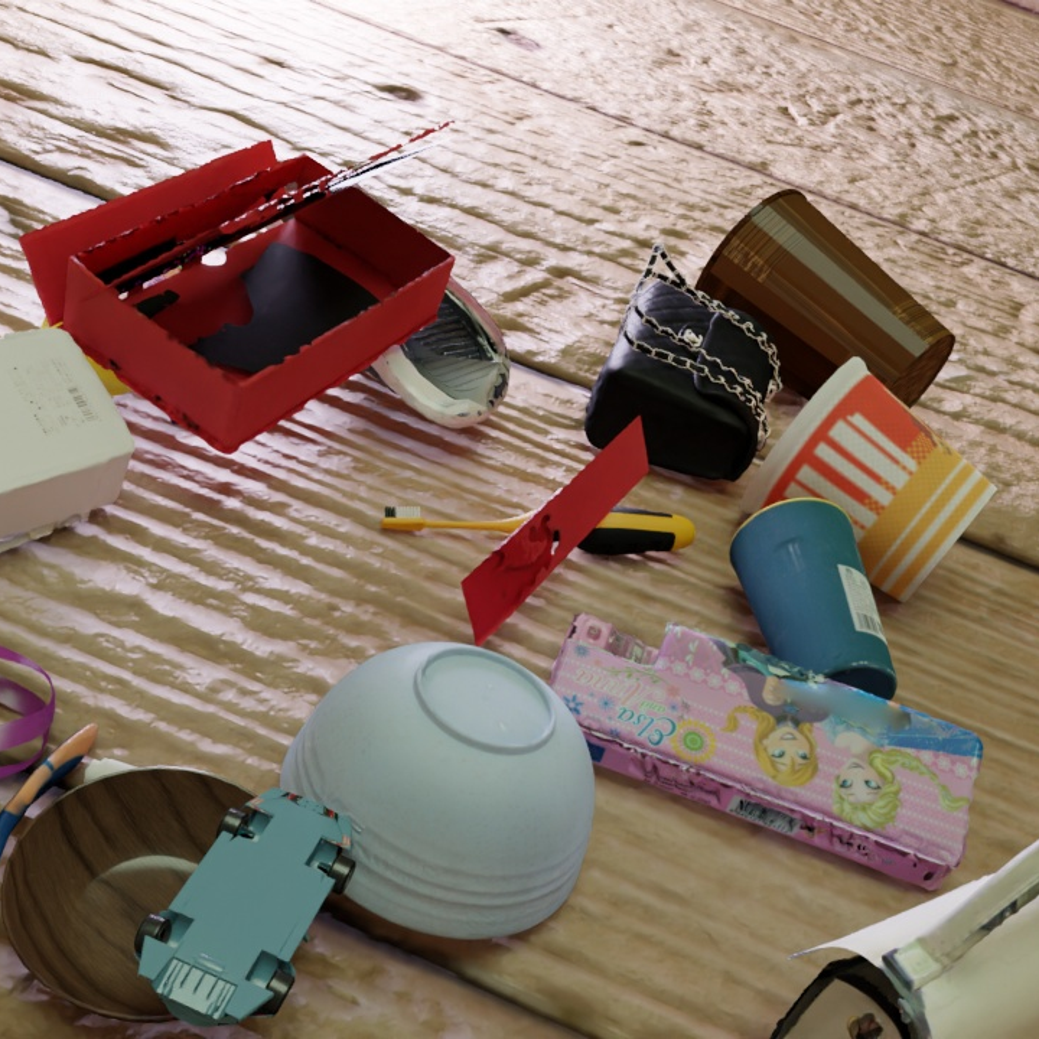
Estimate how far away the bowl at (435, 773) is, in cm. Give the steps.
Edges: (277, 784), (594, 782)
Physical span ≈ 14.5 cm
Span in pixels = sqrt((594 - 277)^2 + (784 - 782)^2) = 317 px
Focal length ≈ 1320 px
Depth = focal length * physical span / span in pixels = 1320 * 14.5 / 317 = 60.4 cm
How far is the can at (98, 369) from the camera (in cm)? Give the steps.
Edges: (40, 325), (176, 297)
Physical span ≈ 8.7 cm
Span in pixels = sqrt((176 - 40)^2 + (325 - 297)^2) = 139 px
Depth = focal length * physical span / span in pixels = 1320 * 8.7 / 139 = 82.6 cm
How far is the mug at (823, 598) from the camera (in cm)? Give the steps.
Edges: (806, 497), (871, 694)
Physical span ≈ 12.2 cm
Span in pixels = sqrt((871 - 806)^2 + (694 - 497)^2) = 207 px
Depth = focal length * physical span / span in pixels = 1320 * 12.2 / 207 = 77.8 cm
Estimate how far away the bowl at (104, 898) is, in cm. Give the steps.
Edges: (167, 766), (78, 1006)
Physical span ≈ 10.5 cm
Span in pixels = sqrt((167 - 78)^2 + (1006 - 766)^2) = 256 px
Depth = focal length * physical span / span in pixels = 1320 * 10.5 / 256 = 54.1 cm
